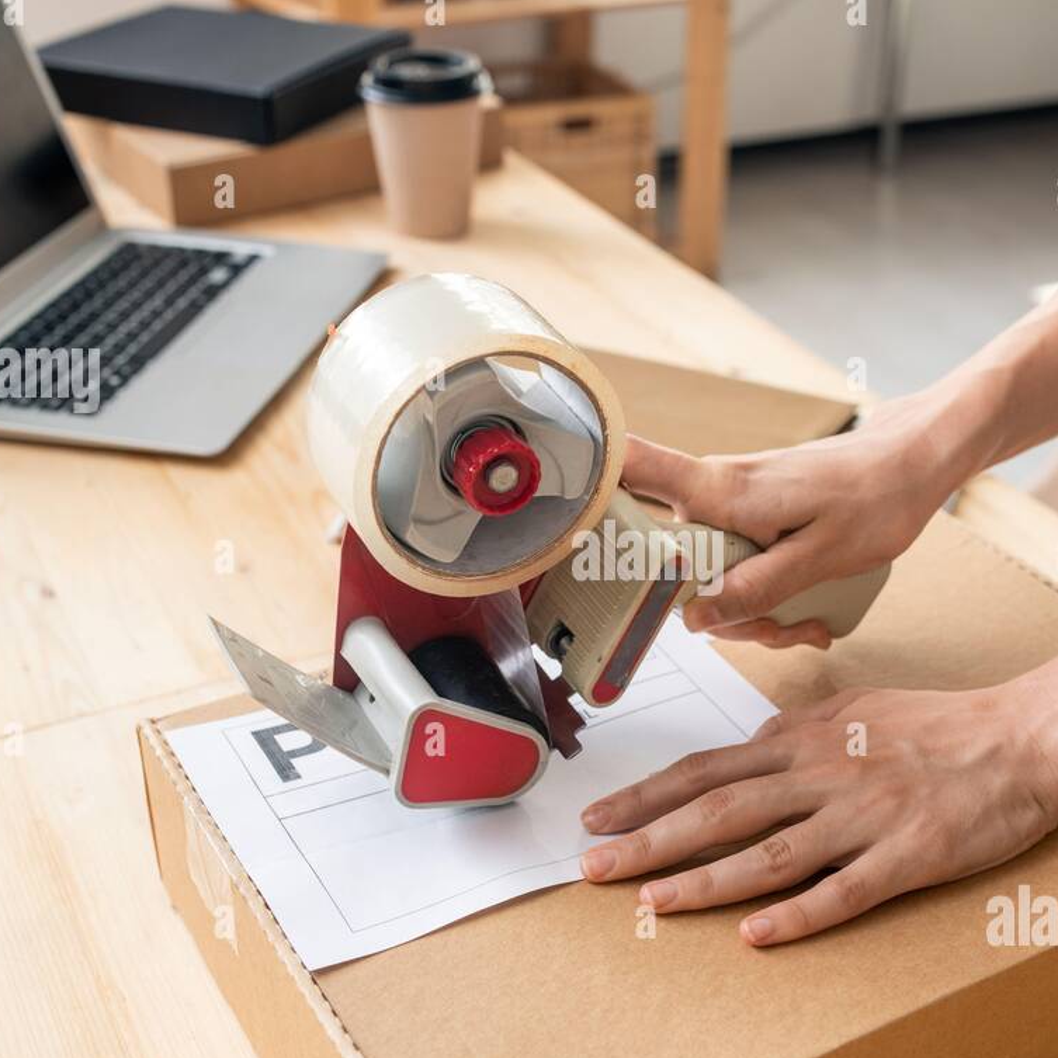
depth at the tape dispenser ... 88.1 cm
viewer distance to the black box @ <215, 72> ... 155.5 cm
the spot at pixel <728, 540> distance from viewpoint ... 98.4 cm
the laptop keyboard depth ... 134.9 cm
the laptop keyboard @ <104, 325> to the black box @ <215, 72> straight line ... 27.7 cm
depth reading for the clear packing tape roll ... 85.2 cm
